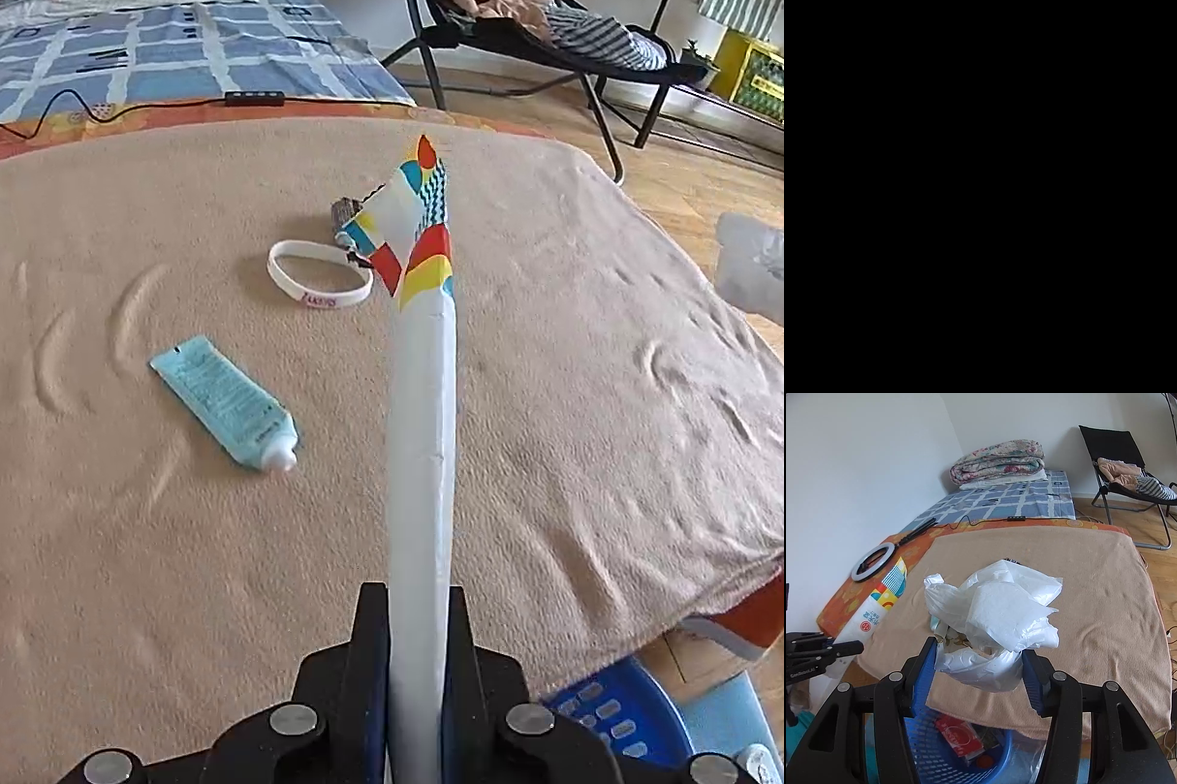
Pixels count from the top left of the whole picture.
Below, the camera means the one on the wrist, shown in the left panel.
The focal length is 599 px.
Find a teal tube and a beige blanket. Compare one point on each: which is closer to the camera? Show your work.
Teal tube: pixel (224, 404), depth: about 29.6 cm
Beige blanket: pixel (115, 567), depth: about 24.2 cm
Compare the depths: 24.2 < 29.6
Closer to the camera: beige blanket
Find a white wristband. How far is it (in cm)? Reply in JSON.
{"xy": [318, 287], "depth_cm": 37.9}
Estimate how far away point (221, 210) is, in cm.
41.0
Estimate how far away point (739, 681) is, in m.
0.59
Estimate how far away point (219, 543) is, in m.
0.26
